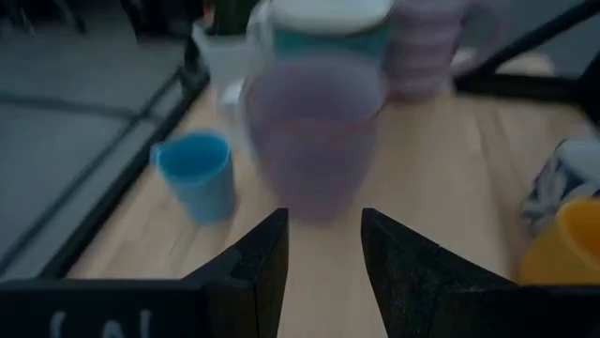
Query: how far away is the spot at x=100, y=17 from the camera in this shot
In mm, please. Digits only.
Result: 3106
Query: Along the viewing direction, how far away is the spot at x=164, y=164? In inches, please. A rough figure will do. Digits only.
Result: 14
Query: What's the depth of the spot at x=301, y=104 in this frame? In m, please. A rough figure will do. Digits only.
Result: 0.21
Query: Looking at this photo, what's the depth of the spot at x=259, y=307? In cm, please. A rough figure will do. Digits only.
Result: 6
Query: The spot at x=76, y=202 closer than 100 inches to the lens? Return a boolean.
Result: true
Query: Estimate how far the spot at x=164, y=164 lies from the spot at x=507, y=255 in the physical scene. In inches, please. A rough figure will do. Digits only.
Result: 17
